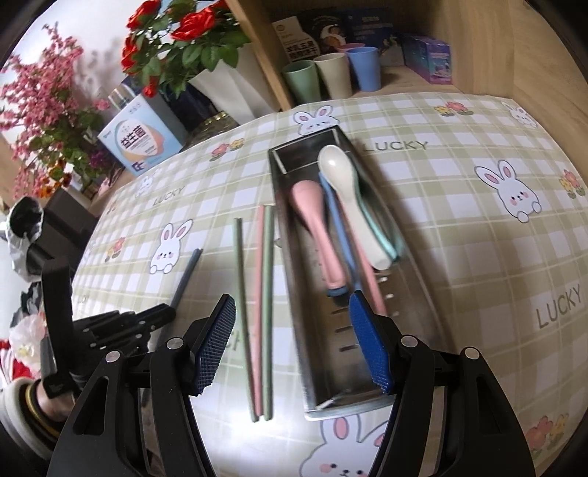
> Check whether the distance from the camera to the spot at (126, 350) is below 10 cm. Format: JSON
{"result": false}
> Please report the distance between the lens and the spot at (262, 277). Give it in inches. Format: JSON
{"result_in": 8.8}
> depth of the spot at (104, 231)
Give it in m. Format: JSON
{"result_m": 0.485}
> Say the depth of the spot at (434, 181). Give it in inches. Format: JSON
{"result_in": 8.3}
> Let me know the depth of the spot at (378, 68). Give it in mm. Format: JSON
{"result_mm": 359}
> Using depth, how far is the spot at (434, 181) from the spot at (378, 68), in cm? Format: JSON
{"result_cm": 34.9}
